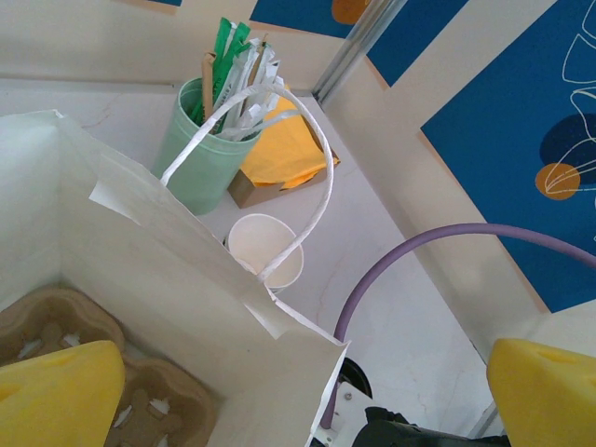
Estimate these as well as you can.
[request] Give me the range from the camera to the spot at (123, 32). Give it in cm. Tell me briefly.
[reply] Close to 52.7 cm.
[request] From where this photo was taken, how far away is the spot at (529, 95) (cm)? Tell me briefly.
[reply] Estimated at 59.6 cm.
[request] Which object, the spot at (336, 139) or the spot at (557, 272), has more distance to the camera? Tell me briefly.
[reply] The spot at (336, 139) is the farther one.
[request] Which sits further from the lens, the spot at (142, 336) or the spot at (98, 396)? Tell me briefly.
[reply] The spot at (142, 336) is further away.
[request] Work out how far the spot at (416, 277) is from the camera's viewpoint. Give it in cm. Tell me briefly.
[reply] About 69.4 cm from the camera.
